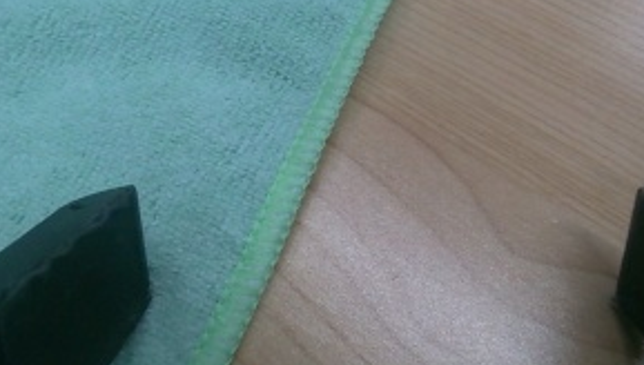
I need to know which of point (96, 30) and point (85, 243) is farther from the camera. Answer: point (96, 30)
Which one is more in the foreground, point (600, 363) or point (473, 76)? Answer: point (600, 363)
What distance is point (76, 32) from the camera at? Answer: 10.8 cm
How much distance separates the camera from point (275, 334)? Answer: 9.6 cm
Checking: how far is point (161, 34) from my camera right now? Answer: 10.8 cm
